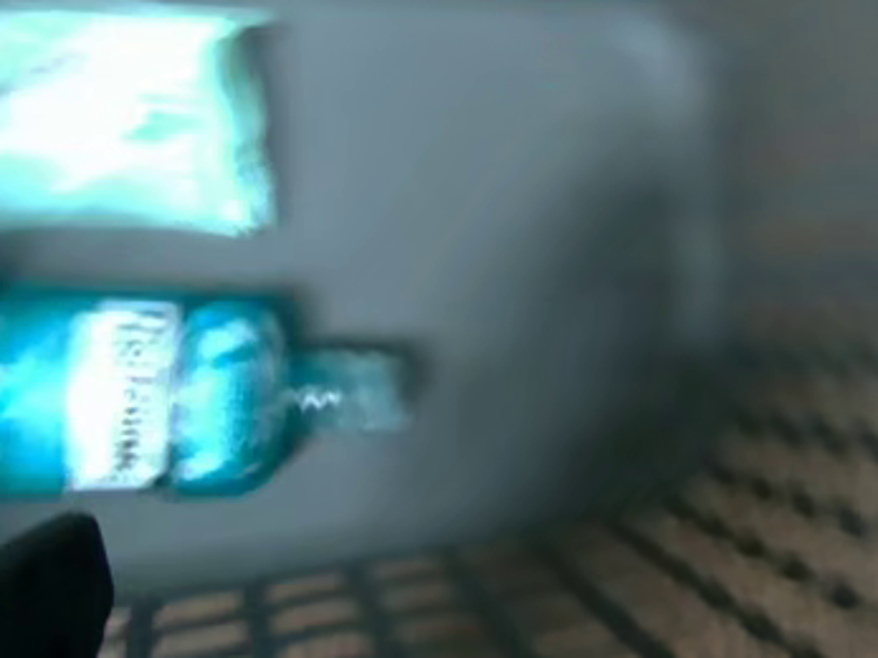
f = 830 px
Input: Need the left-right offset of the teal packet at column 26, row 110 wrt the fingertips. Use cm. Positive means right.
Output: -16.6
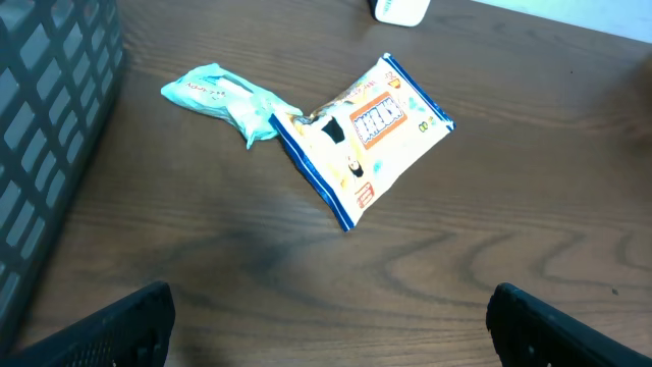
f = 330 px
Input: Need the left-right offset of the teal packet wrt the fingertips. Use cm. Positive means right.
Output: -12.2
